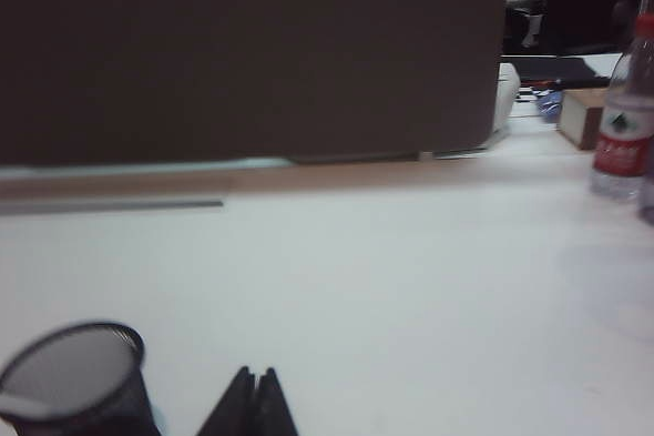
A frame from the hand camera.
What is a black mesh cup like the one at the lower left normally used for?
It is normally used to hold pens, pencils and other small desk items.
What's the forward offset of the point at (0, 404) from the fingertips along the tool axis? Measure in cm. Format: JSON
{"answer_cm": 12.8}
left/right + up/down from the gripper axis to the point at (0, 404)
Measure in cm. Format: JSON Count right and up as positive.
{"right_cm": -17.8, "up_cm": -18.7}
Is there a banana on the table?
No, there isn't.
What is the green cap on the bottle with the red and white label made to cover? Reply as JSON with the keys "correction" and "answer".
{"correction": "The cap is red, not green.", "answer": "The mouth of the bottle"}
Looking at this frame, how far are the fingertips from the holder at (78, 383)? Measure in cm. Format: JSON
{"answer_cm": 29.4}
